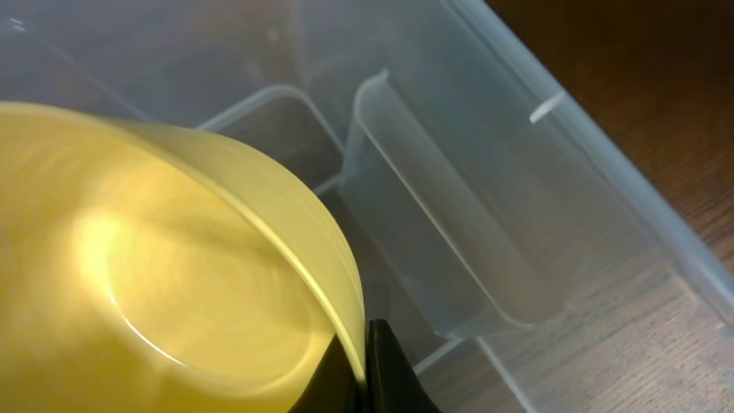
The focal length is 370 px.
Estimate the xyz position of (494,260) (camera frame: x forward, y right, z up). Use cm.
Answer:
(20.1, 6.8, -2.9)

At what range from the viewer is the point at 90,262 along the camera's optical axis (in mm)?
119

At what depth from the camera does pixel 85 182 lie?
0.107 m

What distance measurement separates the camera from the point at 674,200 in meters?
0.211

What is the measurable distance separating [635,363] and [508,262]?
8.0 centimetres

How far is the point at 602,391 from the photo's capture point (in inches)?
7.28

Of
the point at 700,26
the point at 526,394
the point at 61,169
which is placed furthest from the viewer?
the point at 700,26

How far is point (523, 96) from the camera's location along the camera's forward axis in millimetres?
227

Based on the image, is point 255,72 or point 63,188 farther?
point 255,72

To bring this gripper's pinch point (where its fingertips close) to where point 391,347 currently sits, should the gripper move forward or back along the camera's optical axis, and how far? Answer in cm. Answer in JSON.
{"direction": "back", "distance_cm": 1.9}

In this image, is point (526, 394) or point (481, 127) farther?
point (481, 127)

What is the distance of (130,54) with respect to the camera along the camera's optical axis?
235 millimetres

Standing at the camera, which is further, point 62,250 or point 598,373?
point 598,373

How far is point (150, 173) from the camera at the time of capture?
0.357ft

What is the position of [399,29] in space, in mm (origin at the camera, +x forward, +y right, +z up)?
(242, 20, 116)

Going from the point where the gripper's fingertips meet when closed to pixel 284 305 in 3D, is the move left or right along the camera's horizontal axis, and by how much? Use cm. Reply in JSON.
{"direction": "left", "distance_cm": 2.7}

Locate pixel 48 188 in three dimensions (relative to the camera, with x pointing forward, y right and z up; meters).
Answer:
(0.103, -0.090, 0.005)

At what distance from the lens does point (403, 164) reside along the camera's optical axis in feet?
0.707

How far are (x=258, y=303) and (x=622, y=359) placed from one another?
0.185 m

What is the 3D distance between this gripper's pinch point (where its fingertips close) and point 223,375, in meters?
0.065

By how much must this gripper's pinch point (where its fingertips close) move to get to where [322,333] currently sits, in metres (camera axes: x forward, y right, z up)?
(0.028, -0.014, -0.008)

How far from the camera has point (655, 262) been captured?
202 mm

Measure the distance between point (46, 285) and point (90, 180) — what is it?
37 mm

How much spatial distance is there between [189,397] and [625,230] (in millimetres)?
226

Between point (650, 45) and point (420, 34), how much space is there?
0.488ft

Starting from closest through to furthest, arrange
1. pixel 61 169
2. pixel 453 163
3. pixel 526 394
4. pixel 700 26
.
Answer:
pixel 61 169, pixel 526 394, pixel 453 163, pixel 700 26

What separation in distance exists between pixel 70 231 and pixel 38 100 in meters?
0.175
